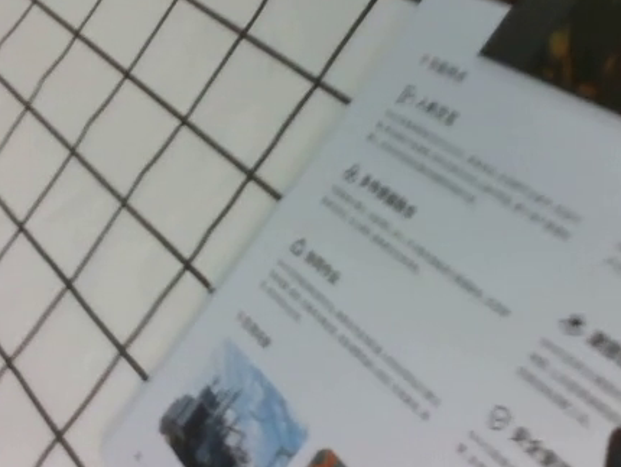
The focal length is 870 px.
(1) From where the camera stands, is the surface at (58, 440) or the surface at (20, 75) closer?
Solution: surface at (58, 440)
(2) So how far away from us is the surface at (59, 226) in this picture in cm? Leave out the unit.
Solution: 36.8
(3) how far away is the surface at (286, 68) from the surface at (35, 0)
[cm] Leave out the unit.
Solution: 17.4
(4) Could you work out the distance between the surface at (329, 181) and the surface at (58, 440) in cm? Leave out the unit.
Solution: 14.6
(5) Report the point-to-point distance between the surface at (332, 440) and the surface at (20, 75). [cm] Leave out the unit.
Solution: 25.3
